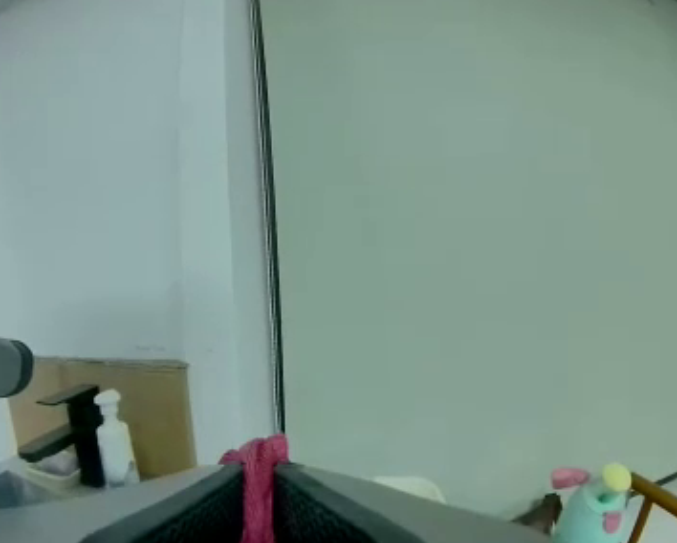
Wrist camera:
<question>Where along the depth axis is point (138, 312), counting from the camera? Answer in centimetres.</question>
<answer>The depth of point (138, 312) is 43.7 cm.</answer>
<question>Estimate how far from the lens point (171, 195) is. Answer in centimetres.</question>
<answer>From the lens, point (171, 195) is about 46.4 cm away.</answer>
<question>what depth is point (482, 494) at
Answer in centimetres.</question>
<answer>Measured from the camera, point (482, 494) is 58.2 cm away.</answer>
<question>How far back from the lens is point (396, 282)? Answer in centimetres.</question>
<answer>By my estimate, point (396, 282) is 63.3 cm from the camera.</answer>
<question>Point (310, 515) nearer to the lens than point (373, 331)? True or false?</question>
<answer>True.</answer>
